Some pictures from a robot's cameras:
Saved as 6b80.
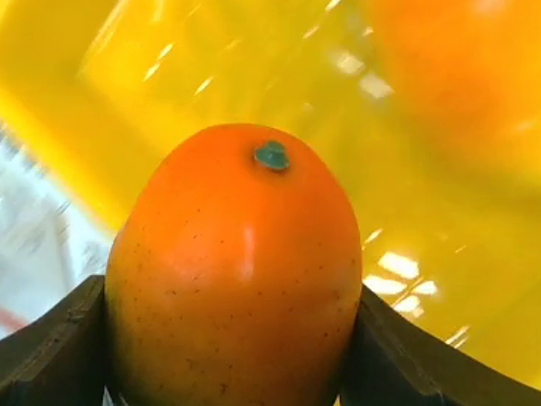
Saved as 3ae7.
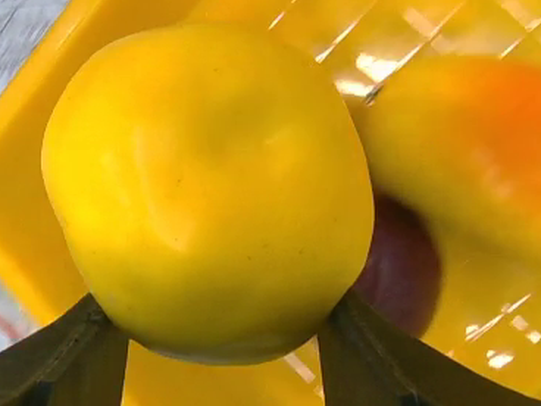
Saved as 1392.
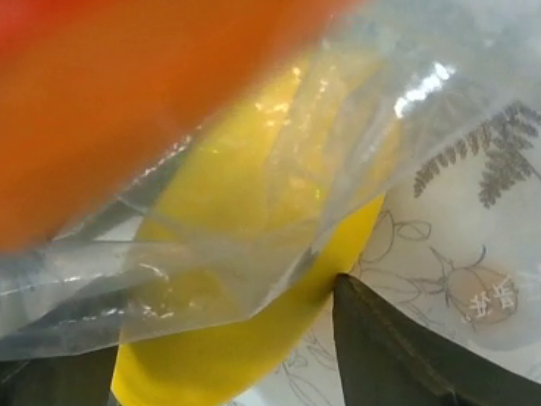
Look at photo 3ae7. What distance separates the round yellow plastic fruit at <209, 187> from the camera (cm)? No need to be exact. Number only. 10
